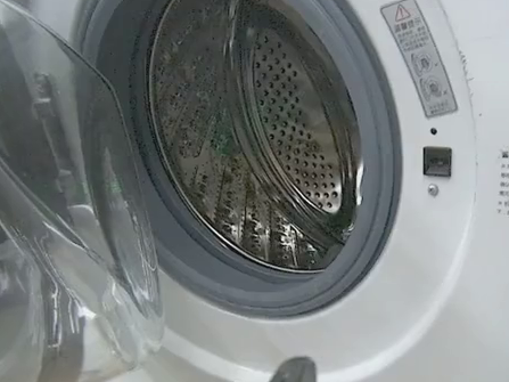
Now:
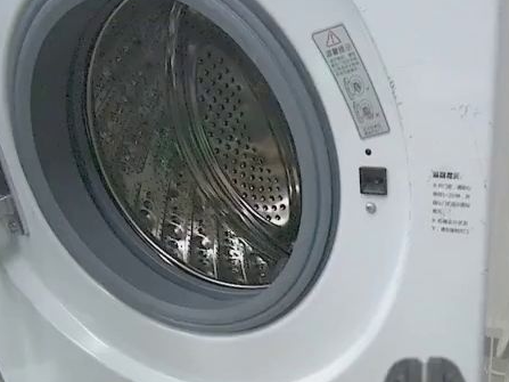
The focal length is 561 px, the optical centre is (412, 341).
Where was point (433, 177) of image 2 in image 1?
[502, 157]
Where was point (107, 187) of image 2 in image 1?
[166, 170]
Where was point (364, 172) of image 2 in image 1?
[428, 152]
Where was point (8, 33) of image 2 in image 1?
[77, 11]
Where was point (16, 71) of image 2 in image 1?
[83, 49]
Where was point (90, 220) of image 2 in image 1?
[150, 201]
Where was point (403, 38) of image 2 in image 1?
[477, 9]
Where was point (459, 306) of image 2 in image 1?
out of view
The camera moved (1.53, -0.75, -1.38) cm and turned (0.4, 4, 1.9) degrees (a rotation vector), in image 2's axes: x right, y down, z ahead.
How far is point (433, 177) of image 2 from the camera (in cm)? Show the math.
In image 1: (502, 157)
Lens distortion: small
Corrected for the turn = (502, 157) rotated by (-0.4, -4, -1.9) degrees = (456, 161)
Shift in x = 456 − 433 = 23 px
Pixels from centre = 456 − 412 = 44 px
Depth = (focal length × move right − pixels from centre × move ahead) / shift = (561 × 1.53 − 44 × (-1.38)) / 23 = (858.33 − (-60.72)) / 23 = 919.05 / 23 = 40.0 cm
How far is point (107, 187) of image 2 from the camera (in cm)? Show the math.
In image 1: (166, 170)
Lens distortion: small
Corrected for the turn = (166, 170) rotated by (-0.4, -4, -1.9) degrees = (113, 178)
Shift in y = 178 − 187 = -9 px, too small to triangulate
Estimated depth ≈ 61.5 cm
